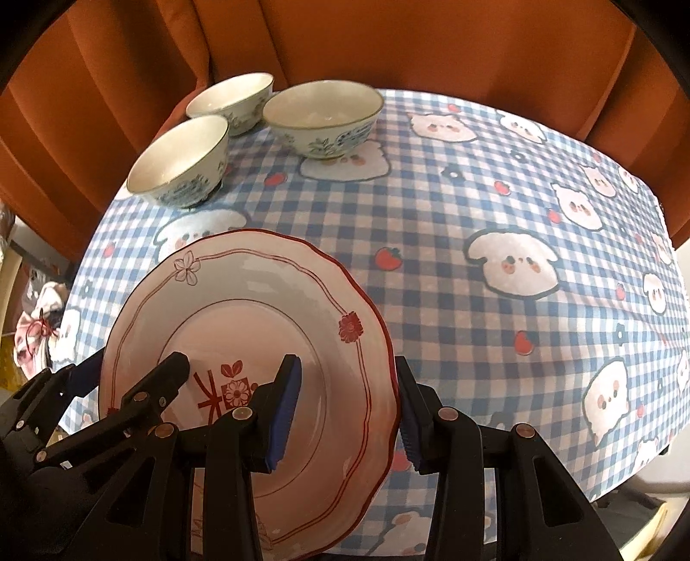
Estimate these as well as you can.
The red-rimmed plate at column 259, row 276 appears at a camera distance of 13.5 centimetres.
Comparing the checked tablecloth at column 475, row 207 with the spot at column 318, row 262, the nearer to the camera is the spot at column 318, row 262.
Of the spot at column 475, row 439 and the spot at column 197, row 234, the camera is farther from the spot at column 197, row 234.
Of the spot at column 400, row 296 and the spot at column 313, row 358, the one farther from the camera is the spot at column 400, row 296.
From where the picture was taken, the spot at column 246, row 453 is about 6.1 centimetres away.
